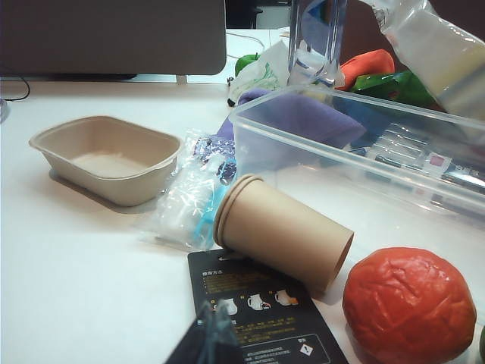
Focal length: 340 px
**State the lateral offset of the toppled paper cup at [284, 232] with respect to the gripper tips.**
Right: 3.5 cm

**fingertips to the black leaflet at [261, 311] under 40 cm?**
Yes

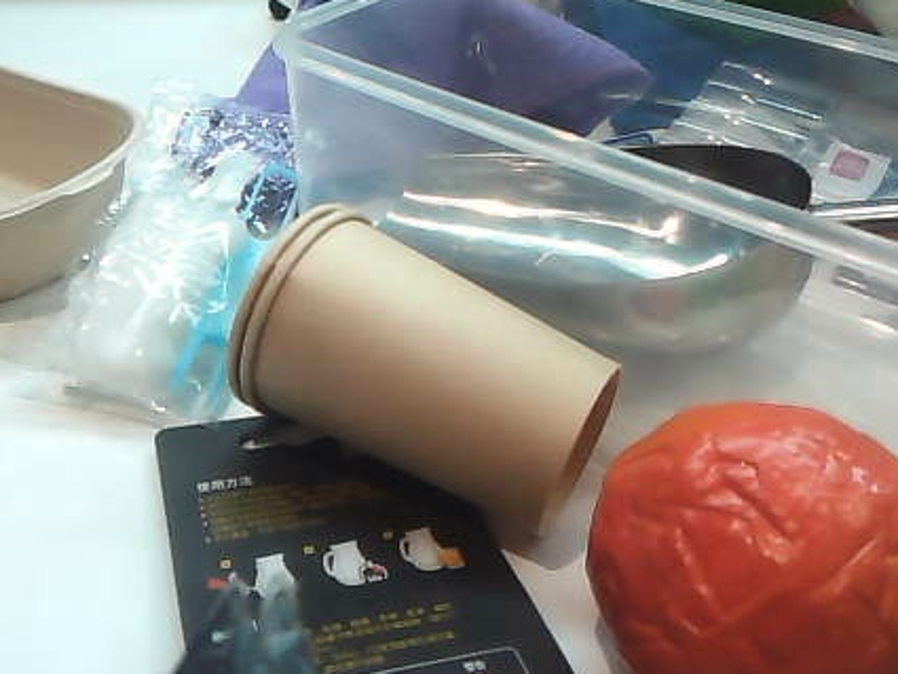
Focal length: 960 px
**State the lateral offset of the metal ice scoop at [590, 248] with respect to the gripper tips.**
Right: 7.7 cm

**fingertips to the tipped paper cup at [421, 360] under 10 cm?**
No

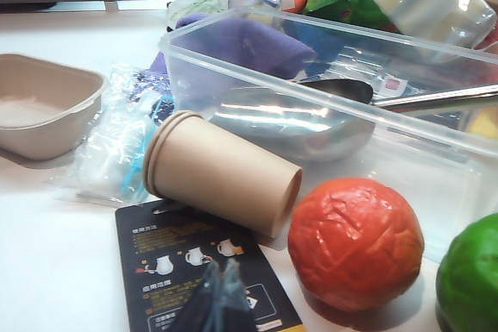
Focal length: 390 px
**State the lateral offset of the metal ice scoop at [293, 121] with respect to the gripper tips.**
Right: 3.0 cm

